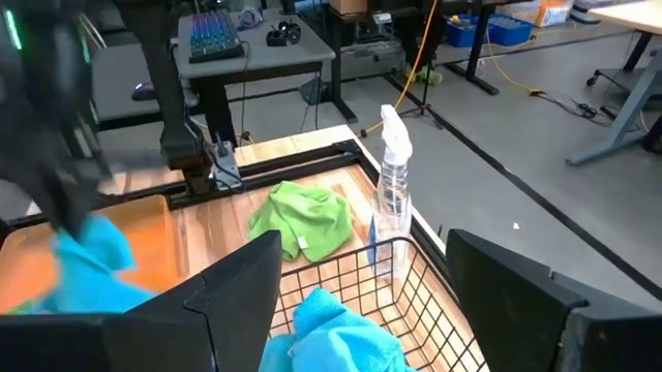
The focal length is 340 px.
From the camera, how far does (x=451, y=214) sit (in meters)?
1.93

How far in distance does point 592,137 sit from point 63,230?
3.12 meters

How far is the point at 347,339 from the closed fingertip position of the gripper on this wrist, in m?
0.33

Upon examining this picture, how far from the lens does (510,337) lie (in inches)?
2.93

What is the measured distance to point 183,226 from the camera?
2.243ft

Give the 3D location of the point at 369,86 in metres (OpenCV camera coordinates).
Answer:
(0.311, -0.968, 3.245)

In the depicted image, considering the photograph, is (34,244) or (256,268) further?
(34,244)

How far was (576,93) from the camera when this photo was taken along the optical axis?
307.6 cm

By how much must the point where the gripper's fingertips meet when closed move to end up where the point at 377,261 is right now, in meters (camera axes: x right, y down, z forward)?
(0.053, 0.103, 0.433)

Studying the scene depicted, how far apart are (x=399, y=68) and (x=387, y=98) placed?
0.64m

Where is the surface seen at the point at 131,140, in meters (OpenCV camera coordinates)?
(-1.348, -0.304, 2.185)

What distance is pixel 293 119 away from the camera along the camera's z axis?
2701mm

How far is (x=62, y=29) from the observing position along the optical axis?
295mm

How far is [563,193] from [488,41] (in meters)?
2.67

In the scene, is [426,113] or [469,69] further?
[469,69]

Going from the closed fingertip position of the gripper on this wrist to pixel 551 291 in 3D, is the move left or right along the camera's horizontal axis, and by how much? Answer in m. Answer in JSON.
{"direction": "right", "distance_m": 0.031}

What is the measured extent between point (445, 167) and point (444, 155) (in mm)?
143

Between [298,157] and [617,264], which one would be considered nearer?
[298,157]

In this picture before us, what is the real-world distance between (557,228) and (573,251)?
16.1 cm

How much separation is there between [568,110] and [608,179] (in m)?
0.97

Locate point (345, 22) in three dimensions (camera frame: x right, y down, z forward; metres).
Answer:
(0.061, -1.192, 2.428)

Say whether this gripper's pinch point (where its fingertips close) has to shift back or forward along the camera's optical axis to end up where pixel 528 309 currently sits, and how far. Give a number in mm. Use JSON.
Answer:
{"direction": "back", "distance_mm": 41}

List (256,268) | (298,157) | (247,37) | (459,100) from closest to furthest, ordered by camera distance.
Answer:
1. (256,268)
2. (298,157)
3. (247,37)
4. (459,100)

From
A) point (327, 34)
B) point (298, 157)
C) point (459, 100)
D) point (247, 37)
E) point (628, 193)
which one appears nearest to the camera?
point (298, 157)

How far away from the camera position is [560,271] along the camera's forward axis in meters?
1.62

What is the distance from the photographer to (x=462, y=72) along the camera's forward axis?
11.368ft

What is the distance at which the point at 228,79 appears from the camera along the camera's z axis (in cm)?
99.3
